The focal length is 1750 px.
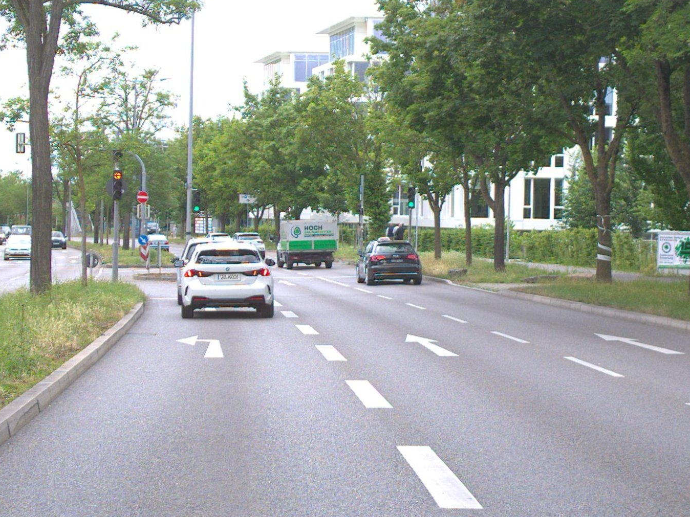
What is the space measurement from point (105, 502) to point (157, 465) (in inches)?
69.9

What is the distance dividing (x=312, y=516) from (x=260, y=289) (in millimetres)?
23818

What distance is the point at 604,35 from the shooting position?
34505 millimetres

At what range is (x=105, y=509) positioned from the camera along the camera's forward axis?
9831 mm

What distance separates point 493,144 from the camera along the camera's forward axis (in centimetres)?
5895

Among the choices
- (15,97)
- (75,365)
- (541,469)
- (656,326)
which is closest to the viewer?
(541,469)

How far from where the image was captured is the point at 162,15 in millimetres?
33449

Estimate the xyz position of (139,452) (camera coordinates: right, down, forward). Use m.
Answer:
(-1.50, 1.40, 12.75)

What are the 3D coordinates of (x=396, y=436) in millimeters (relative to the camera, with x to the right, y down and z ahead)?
(402, 1395, 13778)

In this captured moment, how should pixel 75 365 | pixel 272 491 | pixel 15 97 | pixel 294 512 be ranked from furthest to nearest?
pixel 15 97 > pixel 75 365 > pixel 272 491 > pixel 294 512

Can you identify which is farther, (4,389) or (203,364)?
(203,364)

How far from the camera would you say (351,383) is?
62.3ft

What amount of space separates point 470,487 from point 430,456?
5.18ft

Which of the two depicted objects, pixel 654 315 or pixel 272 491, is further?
pixel 654 315

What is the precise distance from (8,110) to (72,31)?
10198mm

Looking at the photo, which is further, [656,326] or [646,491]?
[656,326]

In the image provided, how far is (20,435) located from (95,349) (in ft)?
31.8

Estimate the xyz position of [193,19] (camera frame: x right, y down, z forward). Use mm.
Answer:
(-2877, -4518, 33313)

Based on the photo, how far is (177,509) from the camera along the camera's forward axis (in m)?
10.0

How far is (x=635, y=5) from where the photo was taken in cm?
3269

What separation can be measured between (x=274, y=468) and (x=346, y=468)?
507mm

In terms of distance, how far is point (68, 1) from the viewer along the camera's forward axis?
3511 cm

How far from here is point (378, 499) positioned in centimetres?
1041
